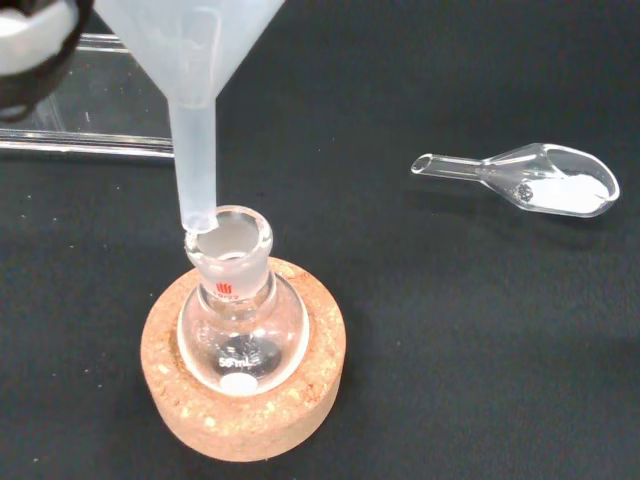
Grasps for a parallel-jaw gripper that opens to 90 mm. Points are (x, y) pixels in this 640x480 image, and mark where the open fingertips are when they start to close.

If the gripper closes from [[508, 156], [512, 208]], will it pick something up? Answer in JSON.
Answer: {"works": true}

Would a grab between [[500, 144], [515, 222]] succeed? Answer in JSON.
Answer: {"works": true}

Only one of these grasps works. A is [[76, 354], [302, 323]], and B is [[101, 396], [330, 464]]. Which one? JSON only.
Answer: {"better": "B", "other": "misses"}

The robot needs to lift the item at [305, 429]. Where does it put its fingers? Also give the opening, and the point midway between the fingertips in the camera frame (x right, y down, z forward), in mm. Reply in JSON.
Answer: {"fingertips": [[148, 249], [304, 239]], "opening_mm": 47, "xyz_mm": [-29, 1, 188]}

